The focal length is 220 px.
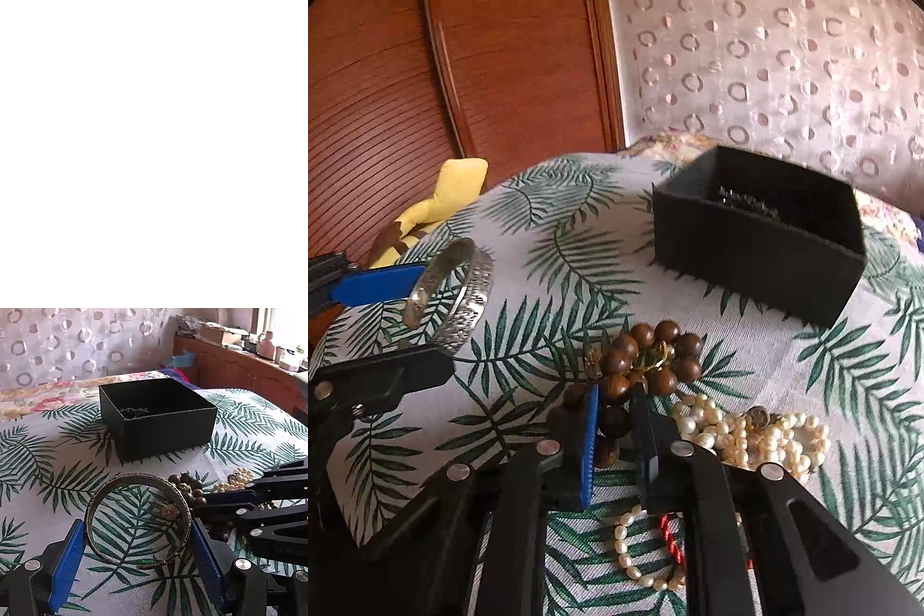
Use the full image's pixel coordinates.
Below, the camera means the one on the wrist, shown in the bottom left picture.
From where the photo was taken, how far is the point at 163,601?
0.135 m

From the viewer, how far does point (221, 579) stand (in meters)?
0.069

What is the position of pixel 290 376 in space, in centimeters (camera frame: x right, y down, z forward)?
(89.2, -55.9, 110.5)

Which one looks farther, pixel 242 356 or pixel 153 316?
pixel 153 316

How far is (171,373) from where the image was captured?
149.2 cm

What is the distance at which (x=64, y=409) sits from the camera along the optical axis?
36.2 cm

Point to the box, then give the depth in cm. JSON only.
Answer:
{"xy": [158, 419], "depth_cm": 23.5}

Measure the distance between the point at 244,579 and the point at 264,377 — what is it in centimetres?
158.7

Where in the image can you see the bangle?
[138, 518]

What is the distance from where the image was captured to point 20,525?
0.172 meters

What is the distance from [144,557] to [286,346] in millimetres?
1941

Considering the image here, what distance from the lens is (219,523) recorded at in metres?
0.160

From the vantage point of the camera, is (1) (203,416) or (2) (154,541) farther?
(1) (203,416)

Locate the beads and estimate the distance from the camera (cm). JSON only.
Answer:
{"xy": [187, 482], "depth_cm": 22.1}

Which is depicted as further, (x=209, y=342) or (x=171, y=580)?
(x=209, y=342)

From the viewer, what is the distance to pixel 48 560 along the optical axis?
0.073 meters

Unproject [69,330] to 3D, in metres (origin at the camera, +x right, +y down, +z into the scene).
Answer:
(-0.749, -1.223, 1.595)

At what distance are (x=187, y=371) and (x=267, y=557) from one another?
1.997 m

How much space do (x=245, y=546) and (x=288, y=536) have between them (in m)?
0.073

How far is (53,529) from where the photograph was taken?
17.5cm
